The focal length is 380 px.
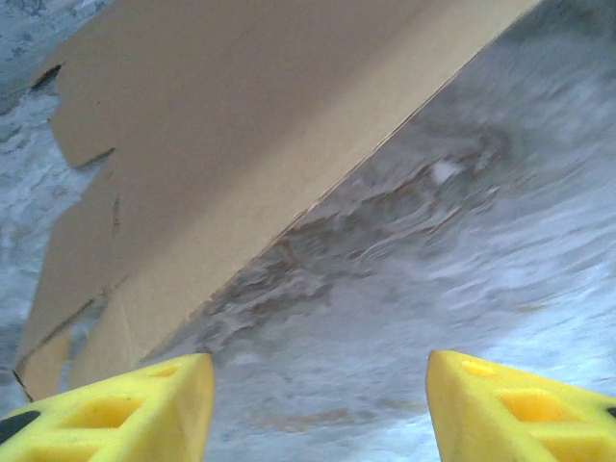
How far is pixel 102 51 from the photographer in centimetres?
41.0

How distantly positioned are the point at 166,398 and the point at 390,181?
250mm

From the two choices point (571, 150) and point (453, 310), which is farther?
point (571, 150)

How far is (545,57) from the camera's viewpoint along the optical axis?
0.311m

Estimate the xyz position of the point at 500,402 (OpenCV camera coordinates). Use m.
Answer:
(0.033, 0.030, 0.065)

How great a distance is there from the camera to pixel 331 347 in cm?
25.3

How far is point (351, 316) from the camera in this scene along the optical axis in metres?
0.258

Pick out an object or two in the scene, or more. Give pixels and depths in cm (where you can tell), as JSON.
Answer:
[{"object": "marbled table", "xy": [433, 241], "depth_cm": 26.9}, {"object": "paper box", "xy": [241, 125]}]

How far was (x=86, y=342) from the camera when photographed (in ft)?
0.860

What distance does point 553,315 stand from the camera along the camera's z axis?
0.779ft

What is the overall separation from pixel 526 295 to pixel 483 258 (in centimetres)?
3.5

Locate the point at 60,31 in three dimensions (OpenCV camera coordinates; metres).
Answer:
(-0.301, -0.239, 0.445)

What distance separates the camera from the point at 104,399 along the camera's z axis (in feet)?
0.231

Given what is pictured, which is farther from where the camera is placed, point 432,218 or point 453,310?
point 432,218

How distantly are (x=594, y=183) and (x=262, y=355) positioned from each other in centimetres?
26.3

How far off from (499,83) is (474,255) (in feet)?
0.504

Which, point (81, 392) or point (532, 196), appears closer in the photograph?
point (81, 392)

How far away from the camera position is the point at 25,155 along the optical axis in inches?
14.60
